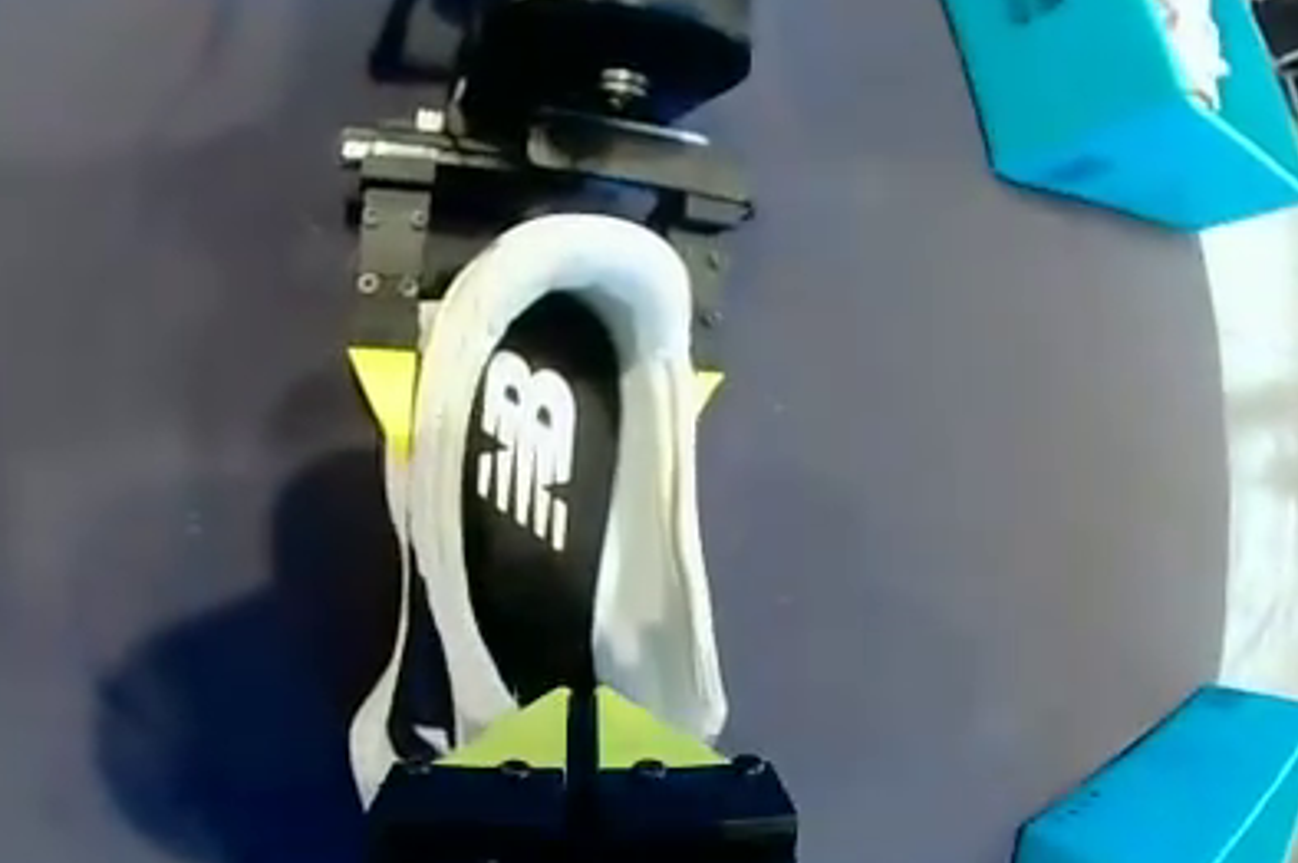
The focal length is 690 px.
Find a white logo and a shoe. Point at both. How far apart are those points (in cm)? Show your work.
White logo: at (528, 410), depth ~ 21.7 cm
Shoe: at (545, 508), depth ~ 21.9 cm
Offset across the image ~ 3.2 cm
Depth offset = 21.9 - 21.7 = 0.2 cm
Straight-line distance = sqrt(offset across the image**2 + depth offset**2) = sqrt(3.2**2 + 0.2**2) = 3.2 cm
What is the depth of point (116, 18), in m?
0.215
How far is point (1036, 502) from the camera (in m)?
0.335
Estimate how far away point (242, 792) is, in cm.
22.2
